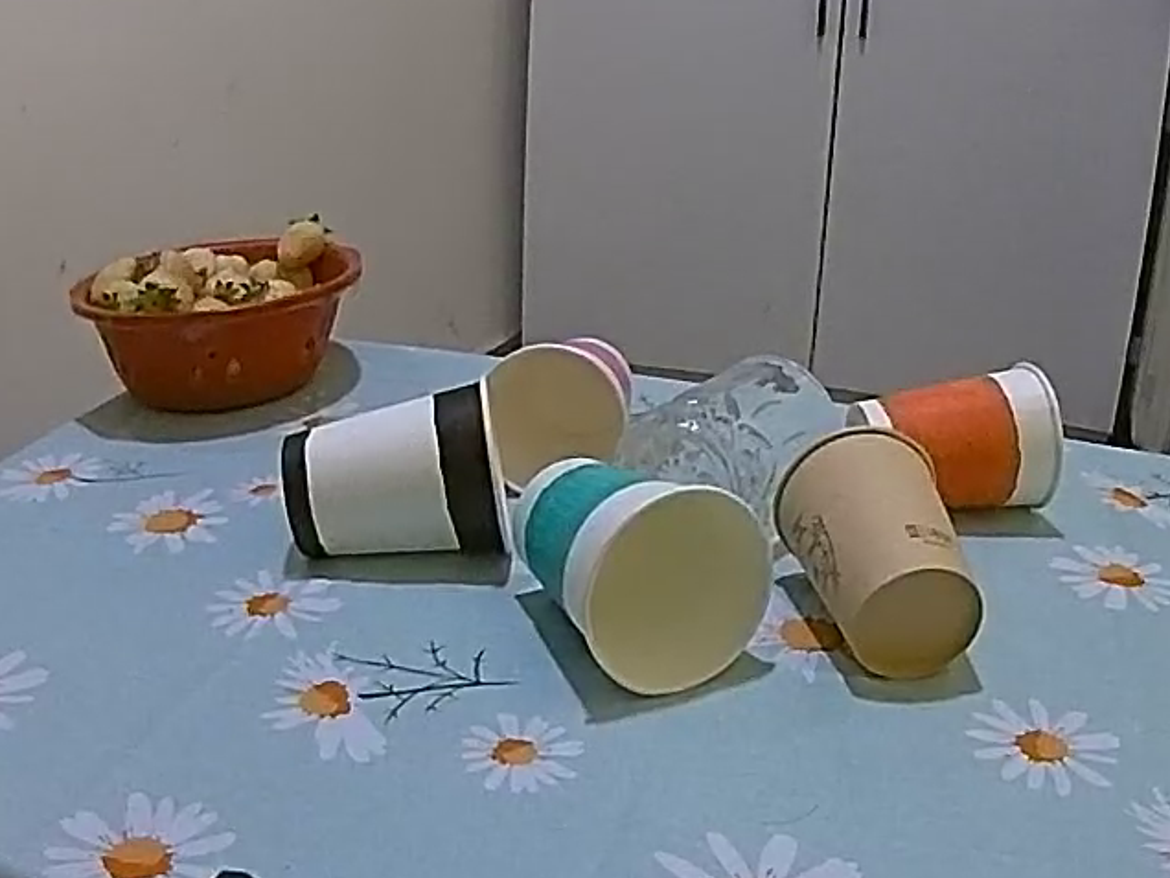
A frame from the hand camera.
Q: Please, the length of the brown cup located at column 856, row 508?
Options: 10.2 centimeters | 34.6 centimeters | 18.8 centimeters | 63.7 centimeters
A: 10.2 centimeters
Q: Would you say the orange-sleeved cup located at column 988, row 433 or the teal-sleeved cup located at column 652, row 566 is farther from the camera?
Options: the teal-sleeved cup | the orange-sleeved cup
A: the orange-sleeved cup
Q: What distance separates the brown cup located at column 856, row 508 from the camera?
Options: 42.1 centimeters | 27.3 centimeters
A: 42.1 centimeters
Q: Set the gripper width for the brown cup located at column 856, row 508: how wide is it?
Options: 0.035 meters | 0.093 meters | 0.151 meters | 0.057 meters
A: 0.057 meters
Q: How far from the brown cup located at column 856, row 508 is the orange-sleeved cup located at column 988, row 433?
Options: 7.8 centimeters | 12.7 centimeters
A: 12.7 centimeters
